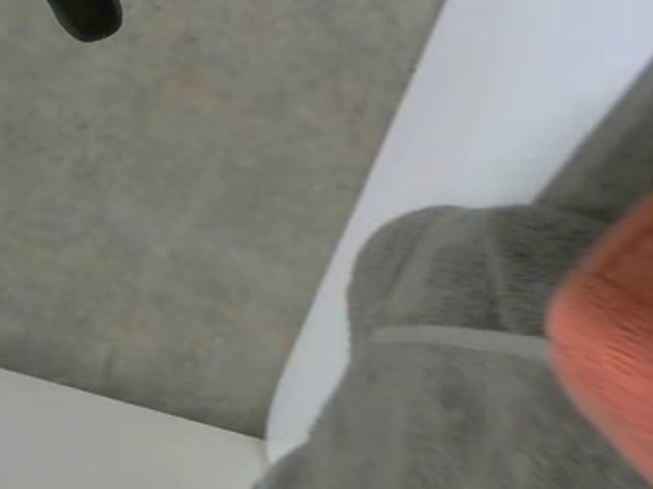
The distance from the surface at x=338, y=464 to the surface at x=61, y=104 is 340 mm.
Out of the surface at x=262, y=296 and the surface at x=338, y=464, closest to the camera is the surface at x=338, y=464.
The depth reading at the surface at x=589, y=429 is 207 mm.
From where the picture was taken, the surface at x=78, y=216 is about 565 mm away.
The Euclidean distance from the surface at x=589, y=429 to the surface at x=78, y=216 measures 452 mm.
